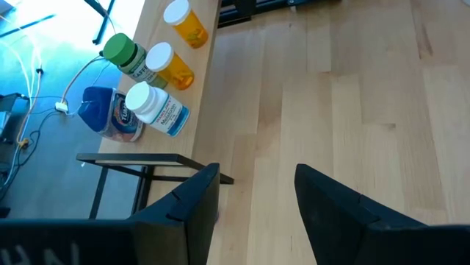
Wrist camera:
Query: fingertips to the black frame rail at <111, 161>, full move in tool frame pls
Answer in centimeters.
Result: left by 19.7, down by 10.3 and forward by 22.0
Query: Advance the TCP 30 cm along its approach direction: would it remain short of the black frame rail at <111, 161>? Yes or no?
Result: no
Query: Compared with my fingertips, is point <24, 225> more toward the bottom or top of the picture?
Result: bottom
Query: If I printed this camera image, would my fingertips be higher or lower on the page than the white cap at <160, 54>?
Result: lower
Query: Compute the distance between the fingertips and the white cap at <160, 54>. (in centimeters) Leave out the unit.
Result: 28.4
